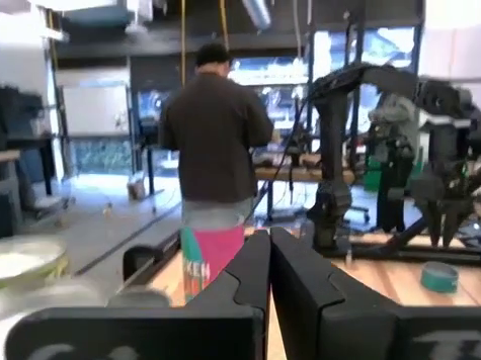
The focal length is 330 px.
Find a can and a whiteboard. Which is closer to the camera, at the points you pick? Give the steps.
Can: pixel (212, 232), depth ~ 29.8 cm
Whiteboard: pixel (95, 102), depth ~ 494.2 cm
Compare the depths: 29.8 < 494.2
Answer: can
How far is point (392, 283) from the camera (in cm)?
64.8
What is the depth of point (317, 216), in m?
0.777
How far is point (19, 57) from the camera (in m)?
4.354
